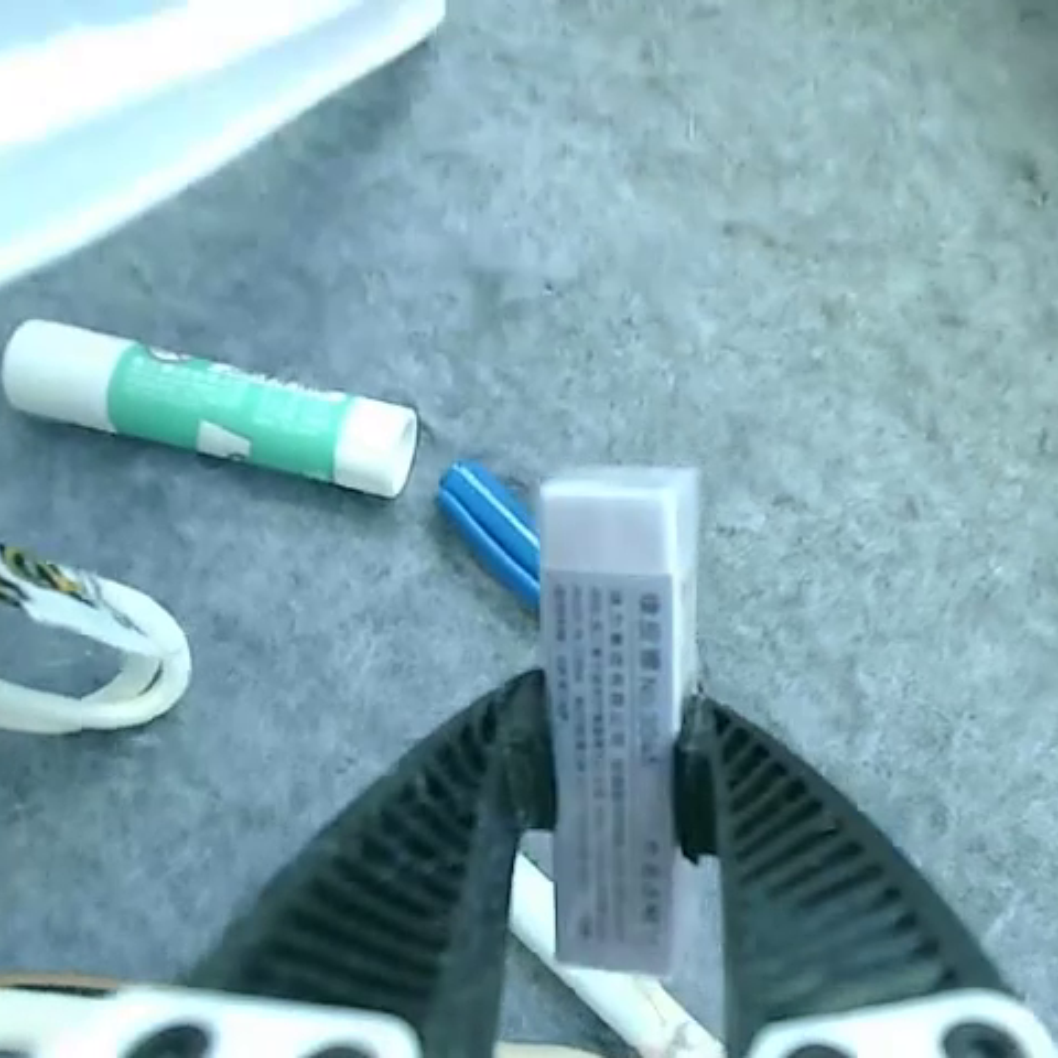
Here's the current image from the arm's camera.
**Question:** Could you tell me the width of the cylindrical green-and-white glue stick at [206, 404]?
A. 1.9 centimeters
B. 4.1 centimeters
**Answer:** A

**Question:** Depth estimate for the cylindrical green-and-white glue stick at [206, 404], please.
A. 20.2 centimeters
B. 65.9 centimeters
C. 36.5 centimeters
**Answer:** A

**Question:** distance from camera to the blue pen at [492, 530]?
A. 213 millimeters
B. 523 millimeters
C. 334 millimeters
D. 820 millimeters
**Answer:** A

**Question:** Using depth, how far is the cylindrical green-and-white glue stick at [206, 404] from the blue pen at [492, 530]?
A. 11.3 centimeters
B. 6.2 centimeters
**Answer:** B

